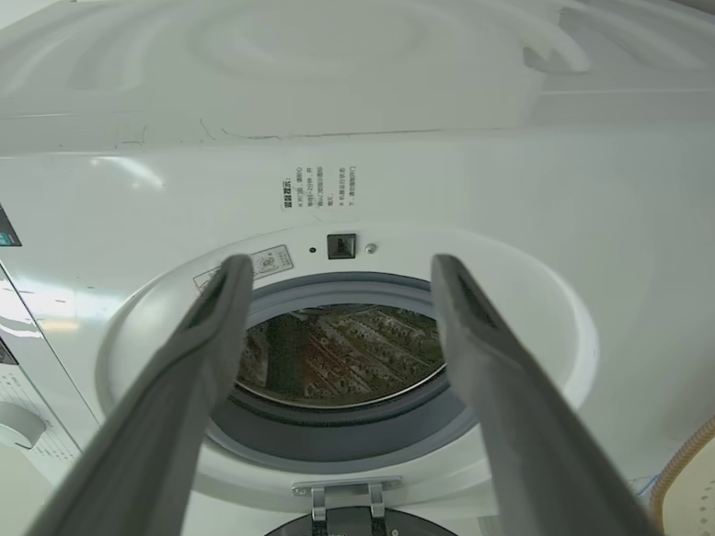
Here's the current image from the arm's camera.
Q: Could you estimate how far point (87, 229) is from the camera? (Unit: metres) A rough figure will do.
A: 0.29
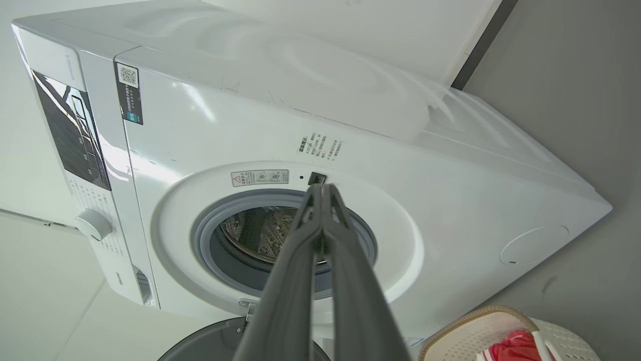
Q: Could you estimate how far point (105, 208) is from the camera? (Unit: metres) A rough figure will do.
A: 0.38
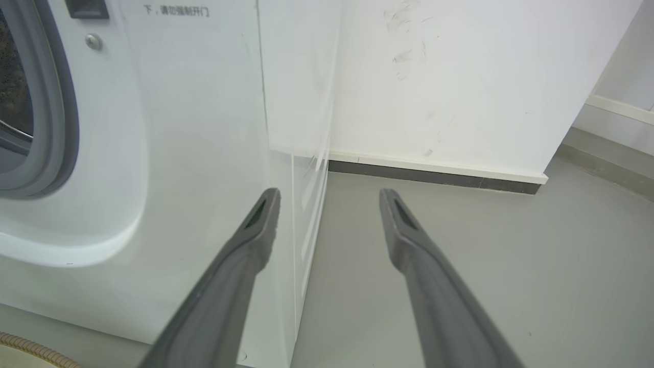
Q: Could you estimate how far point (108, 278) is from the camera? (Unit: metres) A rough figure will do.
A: 0.26
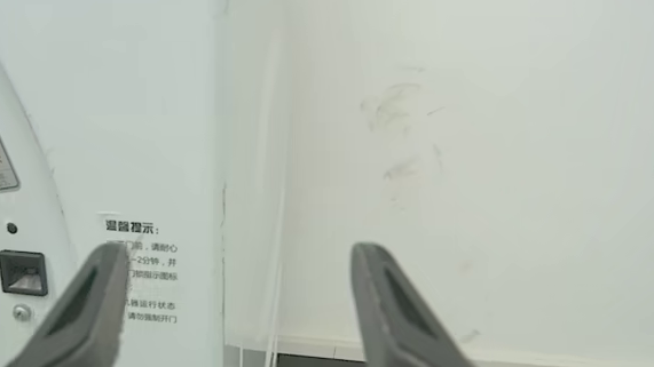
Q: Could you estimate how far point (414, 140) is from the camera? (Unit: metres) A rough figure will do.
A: 0.84
